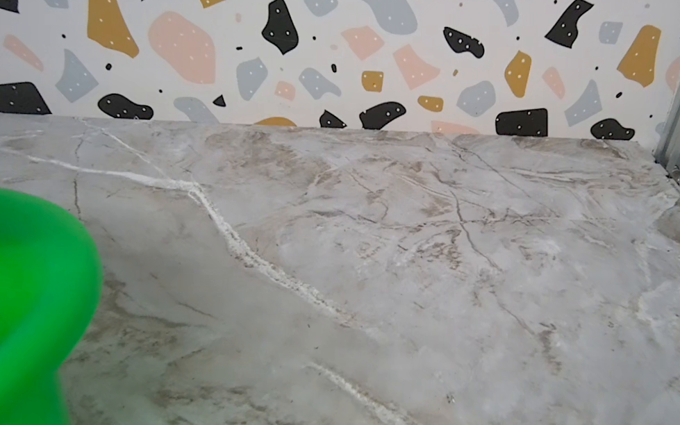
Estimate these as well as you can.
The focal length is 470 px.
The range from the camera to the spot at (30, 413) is 16.0cm.
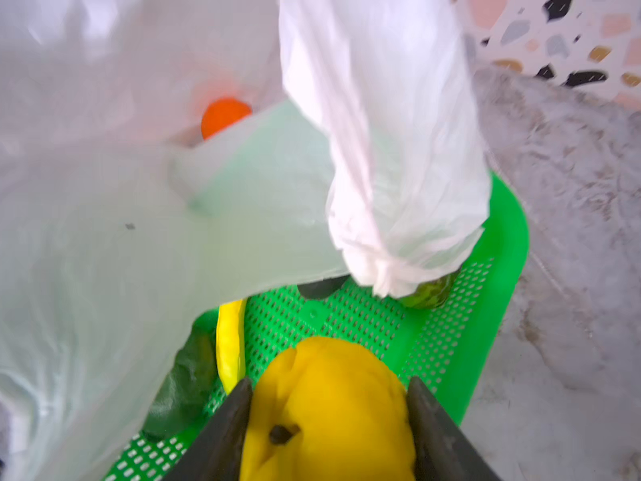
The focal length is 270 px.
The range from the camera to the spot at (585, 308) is 29.1cm.
